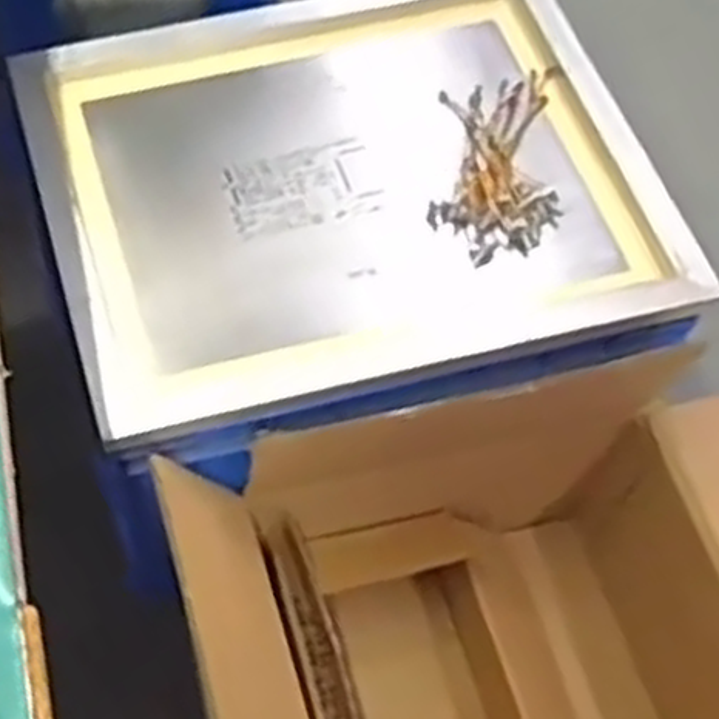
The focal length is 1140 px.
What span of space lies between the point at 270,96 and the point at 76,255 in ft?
0.905

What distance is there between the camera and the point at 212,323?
1020 millimetres

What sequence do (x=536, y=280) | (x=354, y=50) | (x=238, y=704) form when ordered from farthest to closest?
(x=354, y=50)
(x=536, y=280)
(x=238, y=704)

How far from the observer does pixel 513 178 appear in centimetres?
102.4

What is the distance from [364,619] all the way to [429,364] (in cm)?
31.9

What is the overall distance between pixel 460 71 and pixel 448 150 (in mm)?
106

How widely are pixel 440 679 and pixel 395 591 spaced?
0.097 meters

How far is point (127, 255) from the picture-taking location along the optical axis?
1.033m

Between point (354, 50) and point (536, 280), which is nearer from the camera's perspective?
point (536, 280)

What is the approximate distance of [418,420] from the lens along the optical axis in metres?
1.153

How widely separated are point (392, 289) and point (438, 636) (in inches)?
15.32

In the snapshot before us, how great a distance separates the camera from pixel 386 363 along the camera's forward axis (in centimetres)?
95.8

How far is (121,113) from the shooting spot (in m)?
1.056

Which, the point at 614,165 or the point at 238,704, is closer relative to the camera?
the point at 238,704

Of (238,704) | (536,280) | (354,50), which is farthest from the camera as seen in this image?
(354,50)

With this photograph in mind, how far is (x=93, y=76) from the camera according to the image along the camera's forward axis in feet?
3.472

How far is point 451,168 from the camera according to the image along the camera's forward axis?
1.046 m

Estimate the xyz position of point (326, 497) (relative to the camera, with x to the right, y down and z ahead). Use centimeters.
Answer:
(-3.4, 13.8, 113.5)

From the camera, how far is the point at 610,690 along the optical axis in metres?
1.178

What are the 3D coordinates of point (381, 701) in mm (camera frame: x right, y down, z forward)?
(21, 337, 1118)

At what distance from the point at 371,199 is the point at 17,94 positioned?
0.330 m

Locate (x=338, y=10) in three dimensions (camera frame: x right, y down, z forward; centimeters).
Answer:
(-2.5, -34.6, 117.5)
